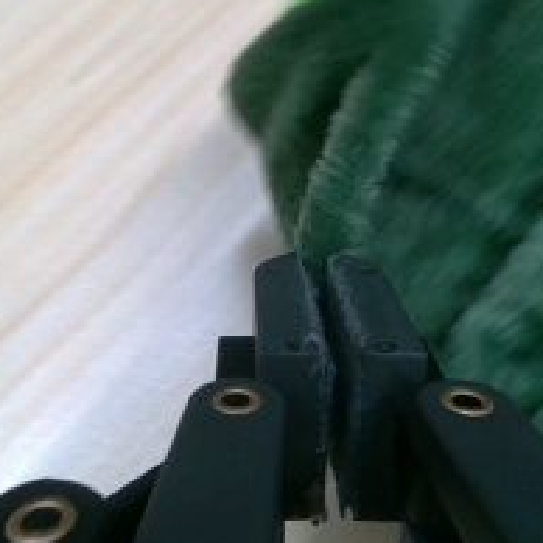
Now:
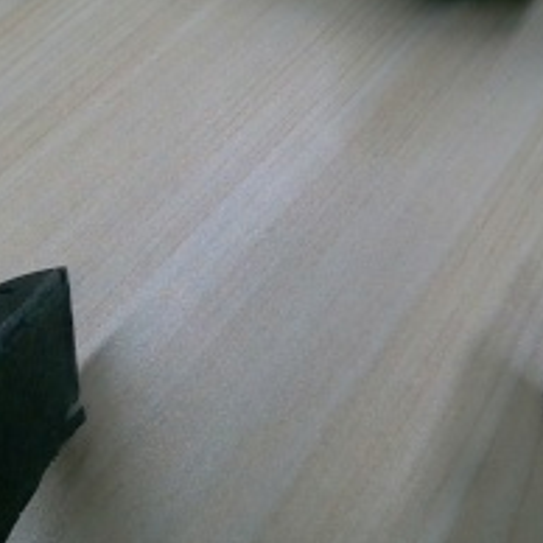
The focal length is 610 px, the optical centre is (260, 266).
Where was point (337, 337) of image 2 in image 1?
out of view
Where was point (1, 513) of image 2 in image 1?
on the gripper
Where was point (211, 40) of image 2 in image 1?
out of view
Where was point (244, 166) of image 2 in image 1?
out of view
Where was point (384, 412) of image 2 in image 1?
out of view
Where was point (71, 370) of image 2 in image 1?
on the gripper
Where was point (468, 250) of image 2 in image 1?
out of view
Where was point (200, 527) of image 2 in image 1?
out of view
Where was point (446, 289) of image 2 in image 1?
out of view
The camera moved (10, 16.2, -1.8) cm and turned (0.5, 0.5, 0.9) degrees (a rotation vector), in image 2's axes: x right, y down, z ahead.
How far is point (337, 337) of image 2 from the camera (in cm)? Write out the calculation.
In image 1: out of view, so can't triangulate
Estimated depth ≈ 10.8 cm
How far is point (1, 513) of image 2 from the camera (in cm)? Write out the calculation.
In image 1: it moves with the camera, so can't triangulate
Estimated depth ≈ 6.8 cm
